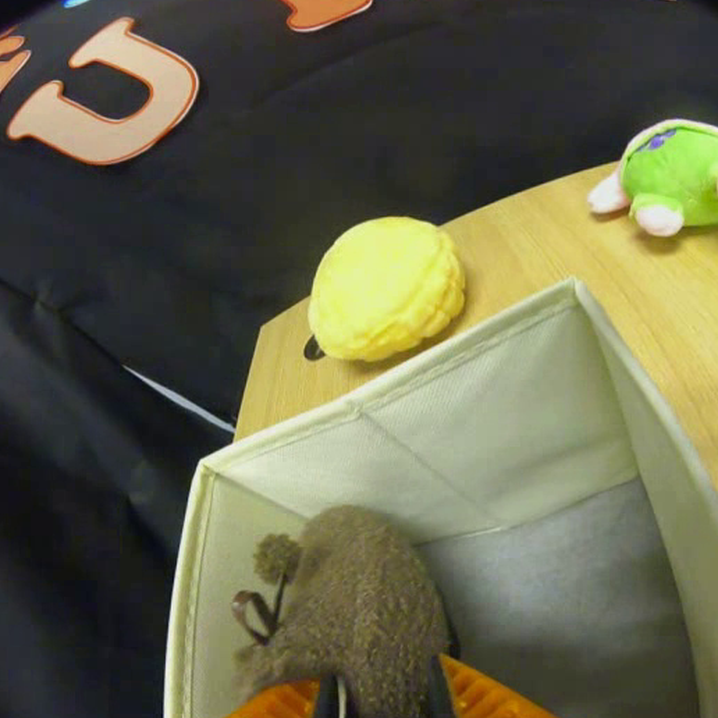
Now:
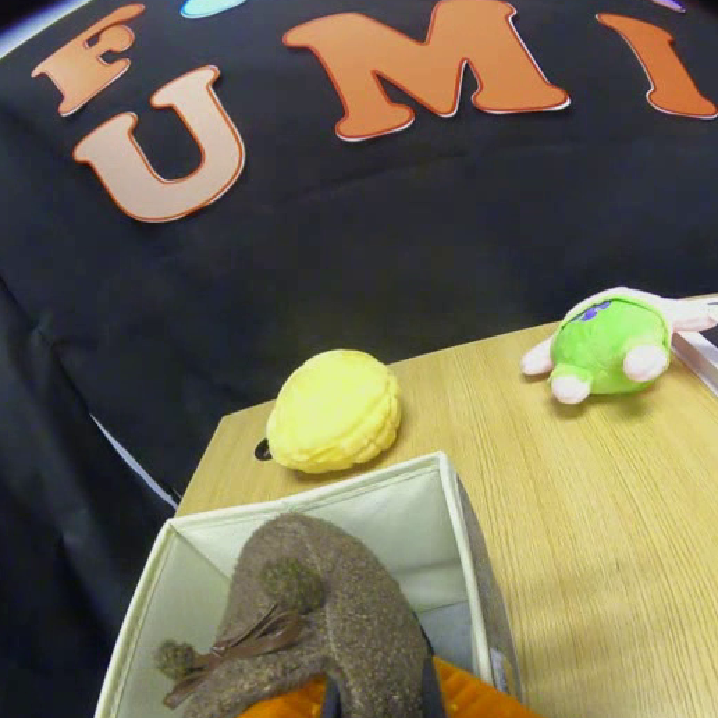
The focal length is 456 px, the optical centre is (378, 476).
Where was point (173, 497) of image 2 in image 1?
[231, 424]
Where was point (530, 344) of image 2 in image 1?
[589, 185]
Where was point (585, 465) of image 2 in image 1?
[703, 302]
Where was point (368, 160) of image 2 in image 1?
[336, 46]
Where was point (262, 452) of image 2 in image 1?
[312, 352]
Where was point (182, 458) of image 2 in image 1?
[232, 381]
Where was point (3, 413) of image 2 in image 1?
[29, 394]
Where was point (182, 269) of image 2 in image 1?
[169, 192]
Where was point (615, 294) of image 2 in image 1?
[675, 124]
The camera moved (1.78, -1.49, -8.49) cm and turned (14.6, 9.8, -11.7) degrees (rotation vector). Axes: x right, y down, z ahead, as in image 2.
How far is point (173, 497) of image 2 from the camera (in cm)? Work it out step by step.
Match in image 1: (231, 424)
Lens distortion: too large to triangulate
Depth by eye: about 104.3 cm
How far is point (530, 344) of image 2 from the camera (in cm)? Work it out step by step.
Match in image 1: (589, 185)
Lens distortion: too large to triangulate
Depth by eye: about 61.2 cm
